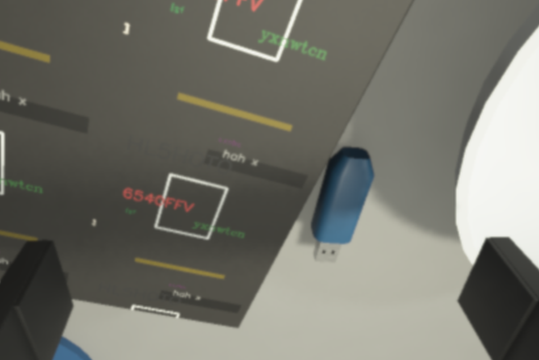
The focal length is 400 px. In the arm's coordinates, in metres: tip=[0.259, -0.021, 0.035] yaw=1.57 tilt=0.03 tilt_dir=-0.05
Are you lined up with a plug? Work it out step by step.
Plug: at (340, 201)
Where the gripper would land: (265, 221)
Gap right in the picture ≈ 0.027 m
Gap up in the picture ≈ -0.007 m, ignoring height (the point only appears above the landing spot because of the viewpoint)
Picture right, in the arm's axes = (cos(yaw), sin(yaw)) = (cos(1.57), sin(1.57)) = (0.001, 1.000)
Picture up, in the arm's axes = (-sin(yaw), cos(yaw)) = (-1.000, 0.001)
Move = gap right × picture right + gap up × picture up = 0.027 × (0.001, 1.000) + (-0.007) × (-1.000, 0.001) = (0.007, 0.027) m
New position = tip + move = (0.259, -0.021) + (0.007, 0.027) = (0.266, 0.006) m
Length of the move = √(0.007² + 0.027²) = 0.028 m
Lined up (within 0.02 m)? 0.028 ≥ 0.02, so no
